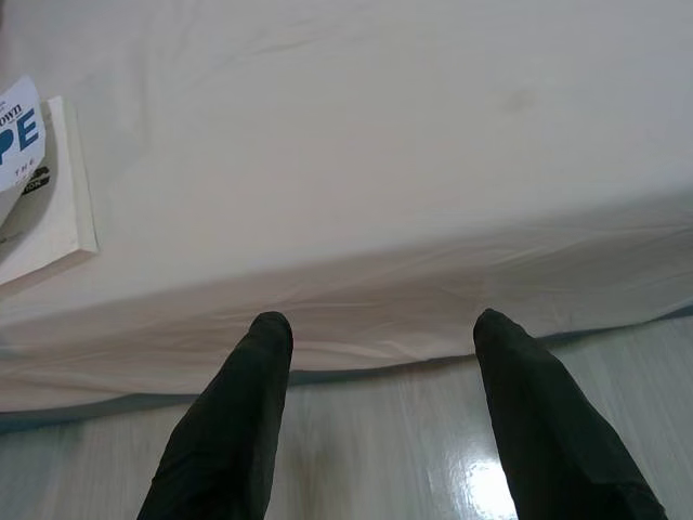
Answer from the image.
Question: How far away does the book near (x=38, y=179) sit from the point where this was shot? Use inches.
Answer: Close to 16.0 in.

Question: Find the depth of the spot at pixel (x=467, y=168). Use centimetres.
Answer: It's 33.2 cm away.

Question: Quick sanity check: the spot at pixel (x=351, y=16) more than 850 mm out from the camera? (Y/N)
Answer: N.

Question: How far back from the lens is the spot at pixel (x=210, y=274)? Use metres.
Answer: It's 0.355 m away.

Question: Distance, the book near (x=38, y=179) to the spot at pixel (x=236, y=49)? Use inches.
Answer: I'd say 8.8 in.

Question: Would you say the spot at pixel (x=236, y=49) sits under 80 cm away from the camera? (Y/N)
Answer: Y.

